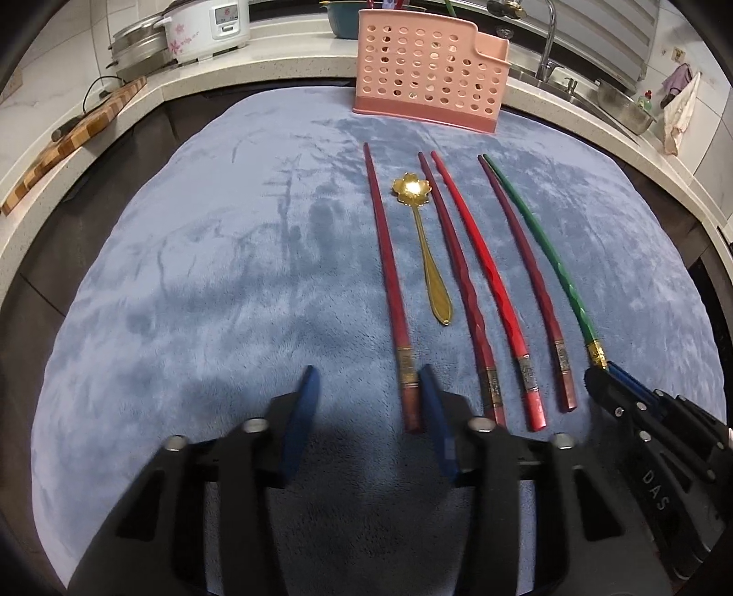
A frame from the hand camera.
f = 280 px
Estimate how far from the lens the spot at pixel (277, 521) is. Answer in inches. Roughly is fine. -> around 3 inches
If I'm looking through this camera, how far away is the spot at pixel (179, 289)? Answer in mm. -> around 144 millimeters
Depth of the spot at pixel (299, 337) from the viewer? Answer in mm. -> around 133 millimeters
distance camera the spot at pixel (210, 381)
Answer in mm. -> around 117 millimeters
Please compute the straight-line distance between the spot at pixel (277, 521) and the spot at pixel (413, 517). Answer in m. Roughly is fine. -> around 0.06 meters
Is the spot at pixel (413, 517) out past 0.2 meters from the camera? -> no
